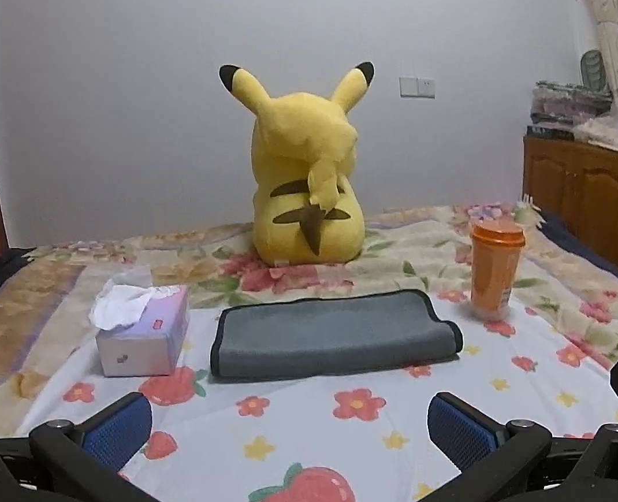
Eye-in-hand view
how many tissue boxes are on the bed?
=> just one
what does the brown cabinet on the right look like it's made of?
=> wood
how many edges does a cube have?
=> 12 edges
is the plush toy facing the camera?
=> No, it has its back to the camera.
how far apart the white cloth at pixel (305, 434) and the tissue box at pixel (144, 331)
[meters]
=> 0.22 m
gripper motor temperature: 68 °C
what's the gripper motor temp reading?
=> The gripper motor is at 68 °C.
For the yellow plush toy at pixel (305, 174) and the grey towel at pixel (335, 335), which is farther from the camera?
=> the yellow plush toy
